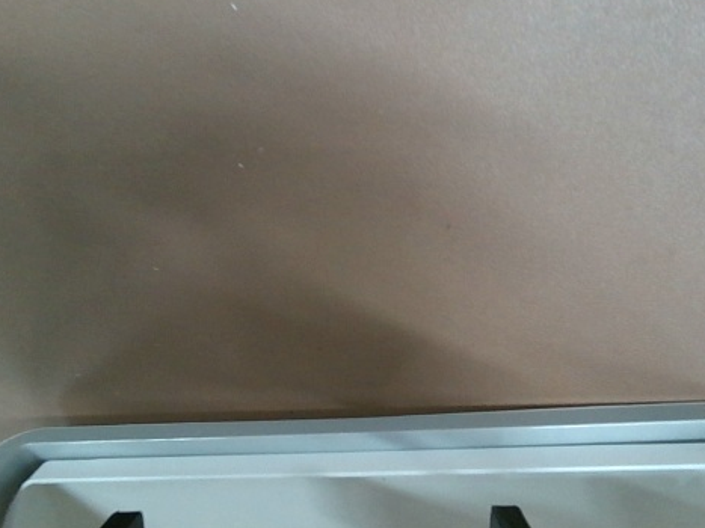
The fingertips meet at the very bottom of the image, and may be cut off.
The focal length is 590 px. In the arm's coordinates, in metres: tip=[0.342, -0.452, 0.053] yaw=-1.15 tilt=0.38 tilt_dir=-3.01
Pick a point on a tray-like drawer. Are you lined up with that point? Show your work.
Tray-like drawer: at (382, 429)
Spot straight below the gripper: (348, 394)
Error right in the image ~ 0.014 m
Error up in the image ~ -0.006 m
Image right, in the arm's axes = (cos(yaw), sin(yaw)) = (cos(-1.15), sin(-1.15)) = (0.408, -0.913)
Image up, in the arm's axes = (-sin(yaw), cos(yaw)) = (0.913, 0.408)
Move = error right * image right + error up * image up = 0.014 * (0.408, -0.913) + (-0.006) * (0.913, 0.408) = (0.000, -0.015) m
Target = tip + move = (0.342, -0.452) + (0.000, -0.015) = (0.342, -0.467) m
Distance to move = sqrt(0.000**2 + (-0.015)**2) = 0.015 m
Lined up (within 0.02 m)? 0.015 < 0.02, so yes
